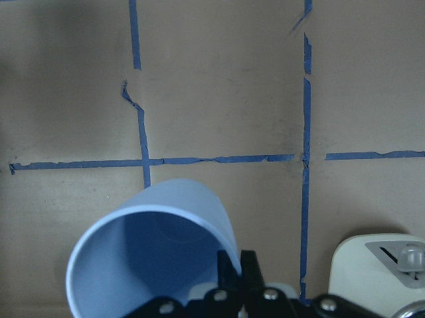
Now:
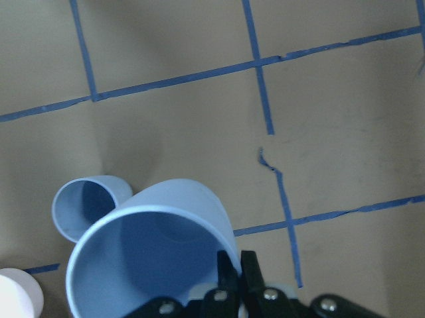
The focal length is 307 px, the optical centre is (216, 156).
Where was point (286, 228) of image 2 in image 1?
[141, 167]
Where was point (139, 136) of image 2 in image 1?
[1, 48]
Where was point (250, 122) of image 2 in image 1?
[116, 52]
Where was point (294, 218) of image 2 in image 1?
[150, 158]
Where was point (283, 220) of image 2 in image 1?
[140, 158]
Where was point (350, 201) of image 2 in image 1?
[207, 150]
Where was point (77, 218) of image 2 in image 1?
out of view
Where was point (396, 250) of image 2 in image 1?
[246, 205]
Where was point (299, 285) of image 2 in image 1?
hidden
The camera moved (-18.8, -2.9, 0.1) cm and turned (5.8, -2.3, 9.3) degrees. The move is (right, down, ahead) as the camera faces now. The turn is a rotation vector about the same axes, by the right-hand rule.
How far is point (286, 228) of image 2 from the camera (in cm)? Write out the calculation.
Same point in image 1: (141, 167)
Lens distortion: small
Corrected for the turn = (141, 167) rotated by (-5.8, 2.3, -9.3) degrees = (158, 209)
Parallax in x = 158 − 286 = -128 px
Pixels from centre = 158 − 216 = -58 px
Depth = (focal length × move right − pixels from centre × move ahead) ÷ parallax = (307 × (-18.8) − (-58) × 0.1) ÷ (-128) = (-5771.6 − (-5.8)) ÷ (-128) = -5765.8 ÷ (-128) = 45.0 cm
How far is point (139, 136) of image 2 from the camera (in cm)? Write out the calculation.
Same point in image 1: (1, 48)
Lens distortion: small
Corrected for the turn = (1, 48) rotated by (-5.8, 2.3, -9.3) degrees = (12, 117)
Parallax in x = 12 − 139 = -127 px
Pixels from centre = 12 − 216 = -204 px
Depth = (focal length × move right − pixels from centre × move ahead) ÷ parallax = (307 × (-18.8) − (-204) × 0.1) ÷ (-127) = (-5771.6 − (-20.4)) ÷ (-127) = -5751.2 ÷ (-127) = 45.3 cm
